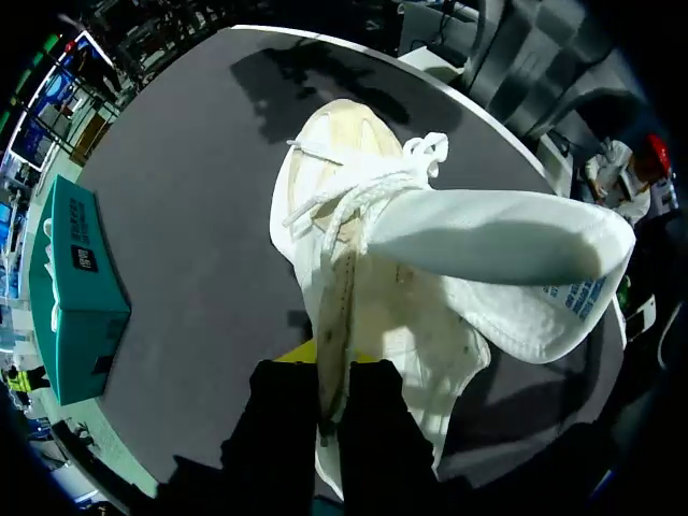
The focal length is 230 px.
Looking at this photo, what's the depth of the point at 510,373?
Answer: 20.4 cm
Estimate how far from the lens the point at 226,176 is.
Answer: 26.9 cm
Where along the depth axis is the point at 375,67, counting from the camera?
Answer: 29.8 cm
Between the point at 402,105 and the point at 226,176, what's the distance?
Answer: 27.5 cm
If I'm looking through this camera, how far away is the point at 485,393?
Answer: 20.3 cm
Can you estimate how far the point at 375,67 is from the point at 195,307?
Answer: 47.7 cm
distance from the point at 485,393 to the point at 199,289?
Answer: 38.6 cm
